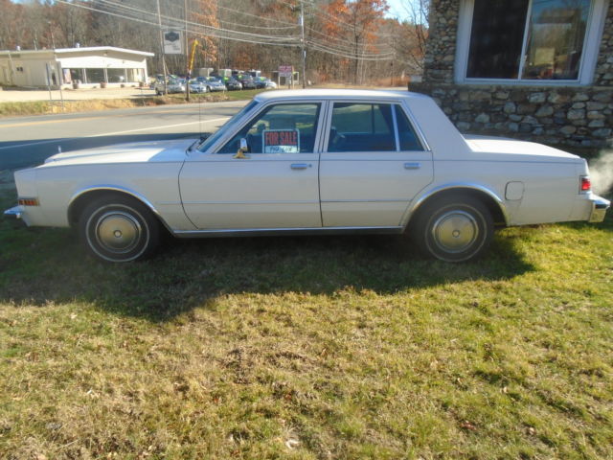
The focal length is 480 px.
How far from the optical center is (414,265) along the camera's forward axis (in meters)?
4.46

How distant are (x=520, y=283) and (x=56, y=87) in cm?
5583

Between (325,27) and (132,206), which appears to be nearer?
(132,206)

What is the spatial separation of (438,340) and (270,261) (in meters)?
1.85

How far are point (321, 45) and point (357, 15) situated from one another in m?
7.29

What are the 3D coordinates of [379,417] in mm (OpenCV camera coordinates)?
(394, 1007, 2598)

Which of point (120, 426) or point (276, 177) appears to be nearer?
point (120, 426)

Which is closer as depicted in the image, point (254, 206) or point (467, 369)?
point (467, 369)

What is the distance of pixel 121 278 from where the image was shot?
421 cm

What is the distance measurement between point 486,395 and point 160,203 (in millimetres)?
3000

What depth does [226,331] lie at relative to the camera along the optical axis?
136 inches

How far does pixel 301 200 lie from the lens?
4.27 meters

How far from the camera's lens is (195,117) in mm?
23047

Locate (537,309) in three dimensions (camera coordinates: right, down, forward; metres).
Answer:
(1.80, 0.61, 3.75)

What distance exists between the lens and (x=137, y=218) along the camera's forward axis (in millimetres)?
4375

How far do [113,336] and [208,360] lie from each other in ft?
2.54

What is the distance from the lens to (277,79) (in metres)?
76.8

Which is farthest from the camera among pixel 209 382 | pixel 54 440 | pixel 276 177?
pixel 276 177

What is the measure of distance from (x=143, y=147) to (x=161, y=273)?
53.7 inches

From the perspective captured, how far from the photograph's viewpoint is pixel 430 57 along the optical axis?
10.7 meters

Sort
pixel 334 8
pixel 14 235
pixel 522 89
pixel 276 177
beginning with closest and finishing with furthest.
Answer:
1. pixel 276 177
2. pixel 14 235
3. pixel 522 89
4. pixel 334 8

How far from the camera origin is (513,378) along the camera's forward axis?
292 centimetres

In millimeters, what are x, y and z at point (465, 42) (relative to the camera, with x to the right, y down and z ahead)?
(3450, -4051, 10445)
